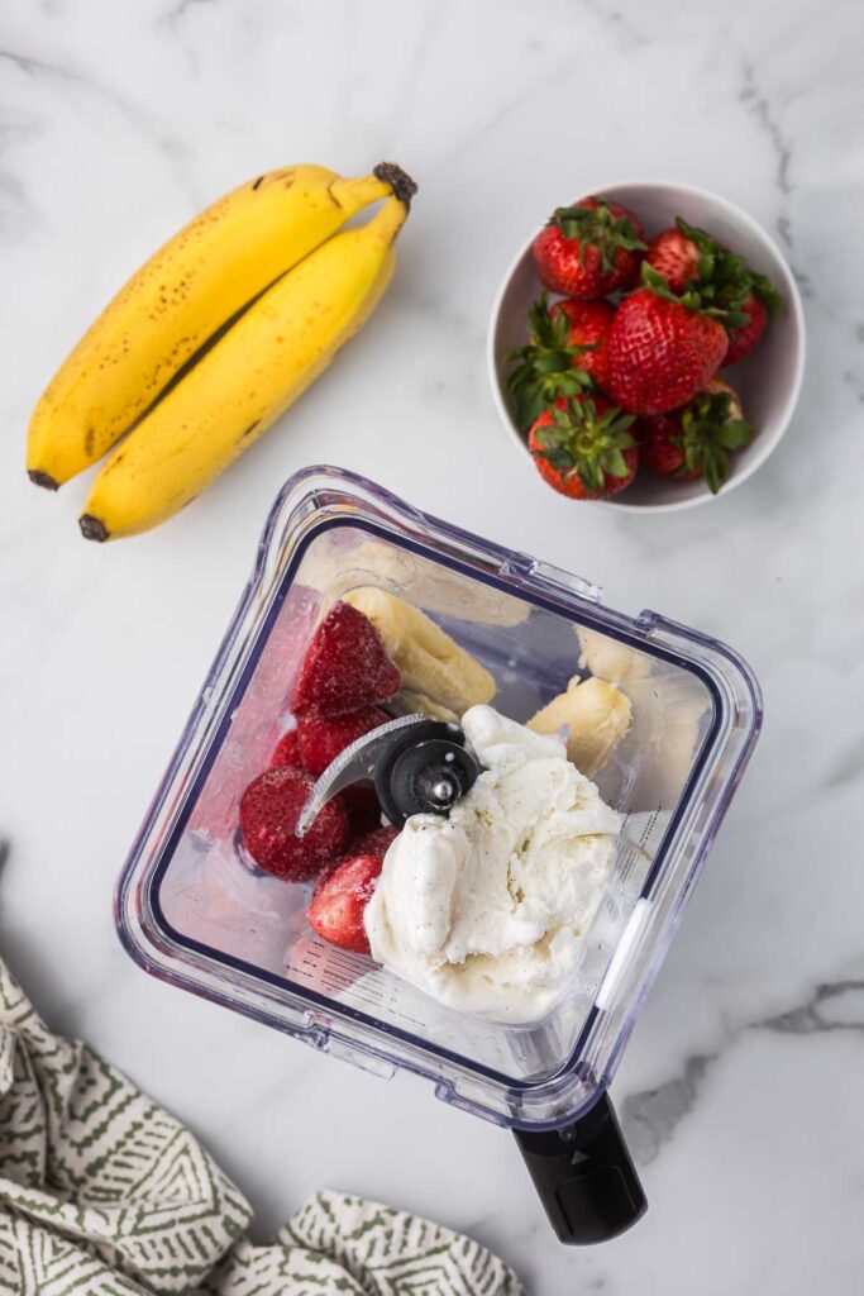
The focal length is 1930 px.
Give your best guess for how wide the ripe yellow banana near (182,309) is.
1.5 inches

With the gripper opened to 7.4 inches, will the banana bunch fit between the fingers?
Yes

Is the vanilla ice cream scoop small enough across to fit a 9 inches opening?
Yes

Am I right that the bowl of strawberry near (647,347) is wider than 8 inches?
No

